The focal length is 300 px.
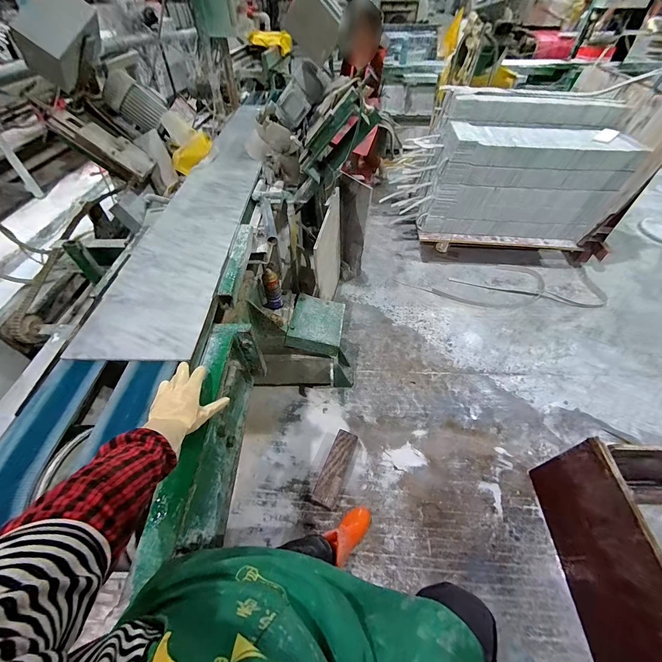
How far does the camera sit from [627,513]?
0.745 m

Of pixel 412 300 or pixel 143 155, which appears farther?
pixel 412 300

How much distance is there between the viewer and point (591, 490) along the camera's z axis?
862 mm

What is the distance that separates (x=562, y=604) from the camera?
916 mm

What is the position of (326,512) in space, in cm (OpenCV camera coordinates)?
(-1.8, 65.8, 107.4)

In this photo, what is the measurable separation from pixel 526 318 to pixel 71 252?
6.961 ft

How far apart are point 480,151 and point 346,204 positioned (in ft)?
2.316

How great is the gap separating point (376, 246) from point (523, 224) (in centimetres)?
86.9

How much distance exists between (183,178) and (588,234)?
2130mm

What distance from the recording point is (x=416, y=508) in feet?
3.542

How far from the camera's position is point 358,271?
186.2 centimetres

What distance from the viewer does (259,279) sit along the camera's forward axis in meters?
1.143

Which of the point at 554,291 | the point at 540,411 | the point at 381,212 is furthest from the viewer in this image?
the point at 381,212

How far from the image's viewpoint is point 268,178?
1.273m

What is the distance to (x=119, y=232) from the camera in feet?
5.784

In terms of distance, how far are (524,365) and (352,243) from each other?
1.127 meters

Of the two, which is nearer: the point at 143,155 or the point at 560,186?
the point at 143,155

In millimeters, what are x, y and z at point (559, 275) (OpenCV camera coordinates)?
(1430, -347, 1852)

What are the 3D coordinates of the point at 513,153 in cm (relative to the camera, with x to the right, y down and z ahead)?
(89.1, -86.8, 144.7)

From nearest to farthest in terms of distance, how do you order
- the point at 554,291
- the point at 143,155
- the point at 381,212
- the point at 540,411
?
the point at 143,155 → the point at 540,411 → the point at 554,291 → the point at 381,212

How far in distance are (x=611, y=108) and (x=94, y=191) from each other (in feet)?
10.595

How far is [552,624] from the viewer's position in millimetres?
895

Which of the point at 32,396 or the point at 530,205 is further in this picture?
the point at 530,205
